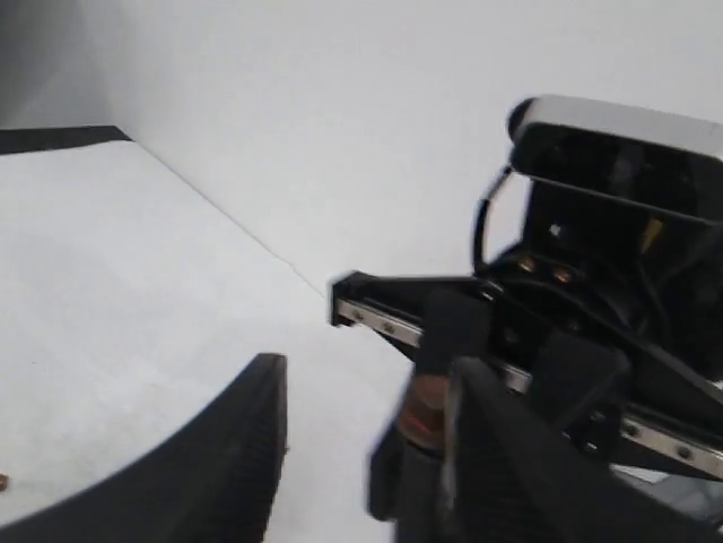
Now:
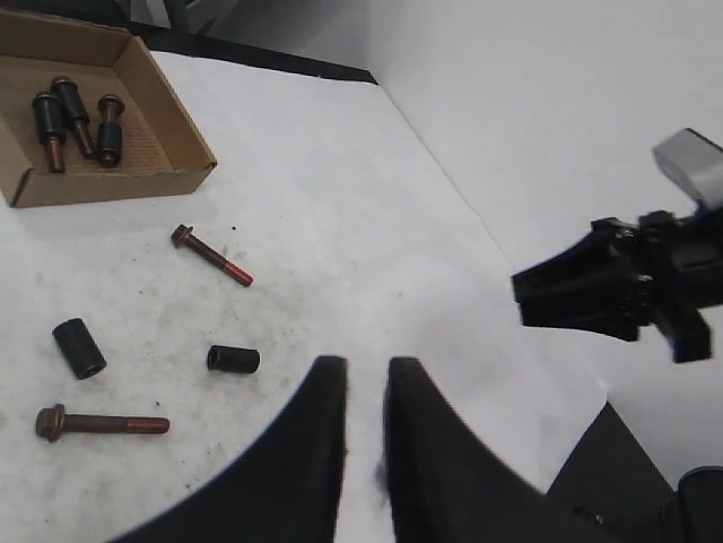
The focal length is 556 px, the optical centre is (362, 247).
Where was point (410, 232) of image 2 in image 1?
[216, 310]
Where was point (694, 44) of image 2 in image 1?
[445, 53]
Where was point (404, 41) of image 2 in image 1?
[149, 86]
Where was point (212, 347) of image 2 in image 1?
out of view
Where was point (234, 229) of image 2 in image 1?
out of view
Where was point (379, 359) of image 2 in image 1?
hidden
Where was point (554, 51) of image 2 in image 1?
[315, 77]
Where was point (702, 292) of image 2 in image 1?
moved
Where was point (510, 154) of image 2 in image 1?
[300, 190]
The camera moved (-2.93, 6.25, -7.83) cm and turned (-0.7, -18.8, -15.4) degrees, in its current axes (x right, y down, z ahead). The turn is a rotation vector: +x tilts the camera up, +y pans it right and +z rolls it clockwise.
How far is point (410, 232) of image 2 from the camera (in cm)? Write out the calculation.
Same point in image 1: (216, 310)
Lens distortion: small
With the camera's turn undone = (216, 310) rotated by (0.7, 18.8, 15.4) degrees = (390, 286)
Shift in y = 286 − 232 = 54 px
Pixels from centre = 286 − 247 = 39 px
Depth = (focal length × move down − pixels from centre × move ahead) ÷ shift = (556 × 6.25 − 39 × (-7.83)) ÷ 54 = (3475 − (-305.37)) ÷ 54 = 3780.37 ÷ 54 = 70.0 cm
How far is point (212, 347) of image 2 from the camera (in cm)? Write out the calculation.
Same point in image 1: out of view, so can't triangulate
Depth ≈ 40.0 cm
